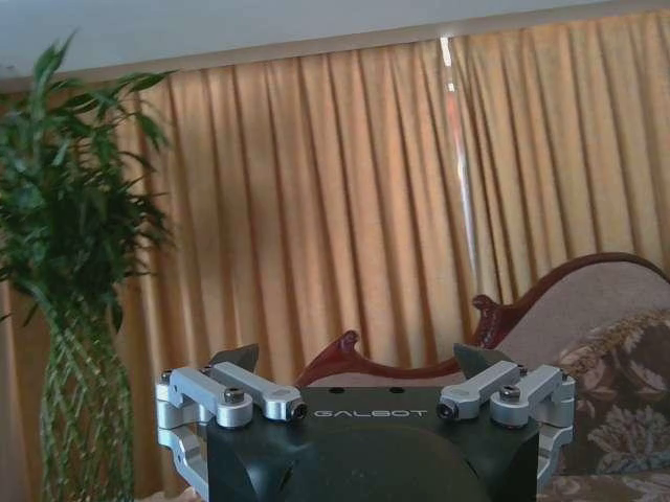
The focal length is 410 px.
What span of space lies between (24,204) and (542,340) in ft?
6.465

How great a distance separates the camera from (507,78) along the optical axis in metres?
2.287

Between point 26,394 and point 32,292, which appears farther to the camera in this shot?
point 26,394

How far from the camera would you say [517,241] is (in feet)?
7.389

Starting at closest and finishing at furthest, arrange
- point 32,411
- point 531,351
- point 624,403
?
point 624,403, point 531,351, point 32,411

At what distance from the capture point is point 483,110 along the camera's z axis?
2270 millimetres

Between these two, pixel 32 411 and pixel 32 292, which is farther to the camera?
pixel 32 411

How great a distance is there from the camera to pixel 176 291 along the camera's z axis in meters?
2.222

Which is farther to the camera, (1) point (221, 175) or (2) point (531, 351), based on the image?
(1) point (221, 175)

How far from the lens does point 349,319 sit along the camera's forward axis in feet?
7.270

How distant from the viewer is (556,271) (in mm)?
1707

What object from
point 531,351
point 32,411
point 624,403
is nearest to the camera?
point 624,403

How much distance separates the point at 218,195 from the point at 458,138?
134.3 centimetres

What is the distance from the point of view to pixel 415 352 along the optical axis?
87.00 inches

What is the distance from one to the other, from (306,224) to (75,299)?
112.9 cm

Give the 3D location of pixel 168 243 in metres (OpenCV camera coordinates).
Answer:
(-0.908, -0.072, 2.217)

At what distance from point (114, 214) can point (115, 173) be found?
10.36 inches

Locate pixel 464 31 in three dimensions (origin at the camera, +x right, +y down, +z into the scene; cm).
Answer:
(69.8, -123.0, 223.8)

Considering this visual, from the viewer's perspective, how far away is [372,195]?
7.321 ft

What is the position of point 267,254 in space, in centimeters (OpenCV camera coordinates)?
(-37.4, -1.0, 223.9)

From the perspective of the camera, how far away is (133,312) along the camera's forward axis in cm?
221.4

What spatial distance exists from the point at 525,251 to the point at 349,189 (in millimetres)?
1024

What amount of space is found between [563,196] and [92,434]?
8.223 ft
